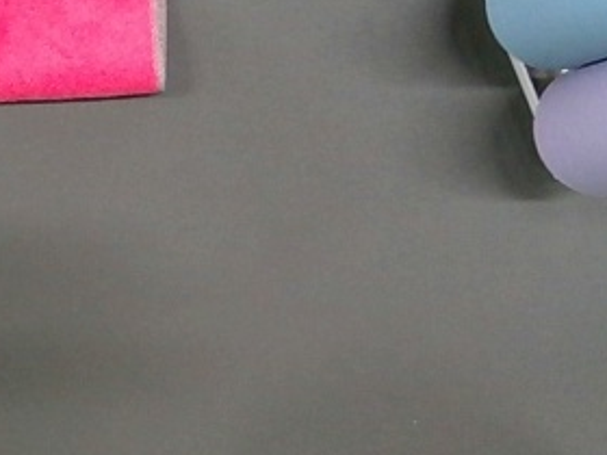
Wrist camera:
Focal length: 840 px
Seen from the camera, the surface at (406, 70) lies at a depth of 54.8 centimeters.
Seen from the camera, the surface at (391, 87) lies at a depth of 54.9 centimeters.
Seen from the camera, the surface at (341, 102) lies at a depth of 54.6 centimeters.
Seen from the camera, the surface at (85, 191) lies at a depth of 53.2 centimeters.
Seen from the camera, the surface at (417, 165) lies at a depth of 56.5 centimeters.
